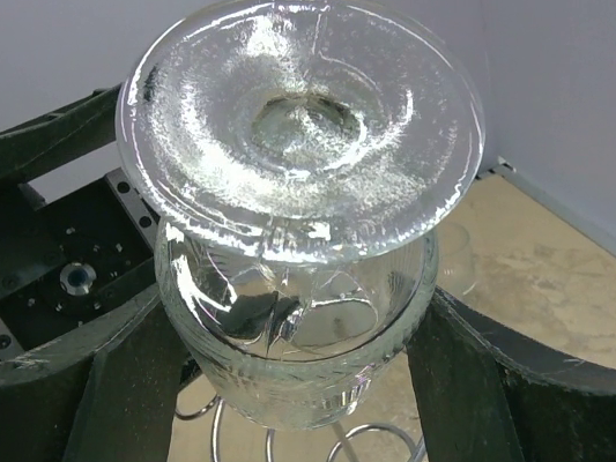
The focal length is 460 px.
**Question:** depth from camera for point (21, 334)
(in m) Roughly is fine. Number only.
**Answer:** 0.20

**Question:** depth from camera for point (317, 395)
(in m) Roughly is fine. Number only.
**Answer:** 0.11

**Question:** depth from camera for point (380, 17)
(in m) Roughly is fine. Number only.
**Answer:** 0.09

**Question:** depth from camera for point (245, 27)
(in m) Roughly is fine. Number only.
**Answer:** 0.09

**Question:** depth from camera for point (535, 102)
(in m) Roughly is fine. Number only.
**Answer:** 0.69

